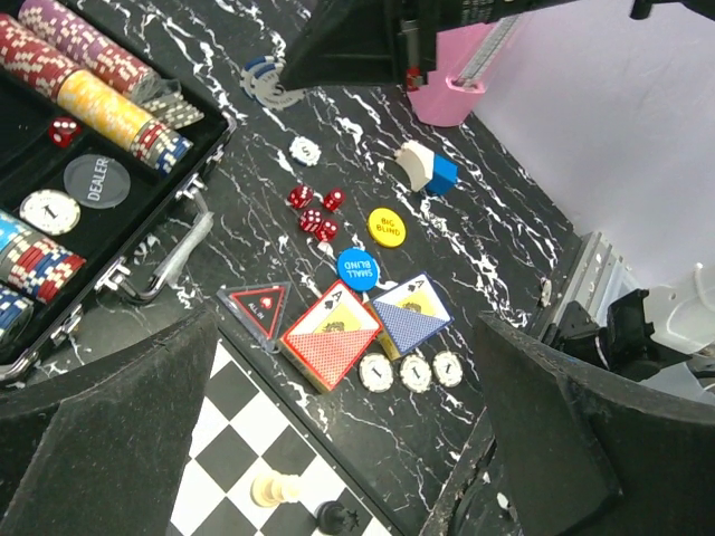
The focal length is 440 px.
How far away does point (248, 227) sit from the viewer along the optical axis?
17.17 inches

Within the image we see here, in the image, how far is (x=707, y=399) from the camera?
0.722 metres

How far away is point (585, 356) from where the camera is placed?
0.546 m

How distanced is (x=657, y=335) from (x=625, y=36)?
1.340 ft

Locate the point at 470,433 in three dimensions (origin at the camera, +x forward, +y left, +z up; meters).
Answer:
(0.470, -0.131, -0.175)

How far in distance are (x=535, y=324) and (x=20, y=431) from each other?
61.3 cm

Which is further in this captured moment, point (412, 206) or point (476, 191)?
point (476, 191)

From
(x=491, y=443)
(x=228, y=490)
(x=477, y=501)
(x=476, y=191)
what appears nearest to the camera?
(x=228, y=490)

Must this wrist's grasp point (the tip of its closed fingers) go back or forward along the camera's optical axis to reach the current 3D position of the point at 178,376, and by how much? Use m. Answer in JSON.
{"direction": "back", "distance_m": 0.033}

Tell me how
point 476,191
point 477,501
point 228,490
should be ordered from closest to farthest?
point 228,490, point 477,501, point 476,191

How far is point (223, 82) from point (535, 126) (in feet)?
1.631

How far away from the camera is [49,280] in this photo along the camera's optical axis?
0.958ft

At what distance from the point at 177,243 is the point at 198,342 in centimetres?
28.1

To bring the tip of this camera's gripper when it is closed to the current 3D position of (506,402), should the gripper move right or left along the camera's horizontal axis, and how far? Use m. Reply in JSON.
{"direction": "right", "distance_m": 0.044}

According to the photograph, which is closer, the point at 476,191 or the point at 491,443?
the point at 491,443

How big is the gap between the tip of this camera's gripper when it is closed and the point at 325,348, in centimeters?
25.8

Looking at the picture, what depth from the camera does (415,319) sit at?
0.467 metres

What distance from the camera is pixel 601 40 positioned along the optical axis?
1.972ft

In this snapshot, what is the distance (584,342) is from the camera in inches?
21.79

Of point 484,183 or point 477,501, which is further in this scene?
point 484,183

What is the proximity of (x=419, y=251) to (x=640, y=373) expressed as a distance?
0.286 meters

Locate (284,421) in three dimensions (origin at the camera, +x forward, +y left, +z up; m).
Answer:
(0.358, 0.053, -0.123)

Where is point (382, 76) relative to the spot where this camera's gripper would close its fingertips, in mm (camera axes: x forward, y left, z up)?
(141, -24, 148)

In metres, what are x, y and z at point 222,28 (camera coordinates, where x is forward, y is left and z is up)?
(0.527, 0.154, 0.296)

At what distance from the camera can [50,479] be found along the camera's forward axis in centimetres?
6.8

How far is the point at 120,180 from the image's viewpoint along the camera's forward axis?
379 millimetres

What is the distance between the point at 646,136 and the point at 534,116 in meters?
0.162
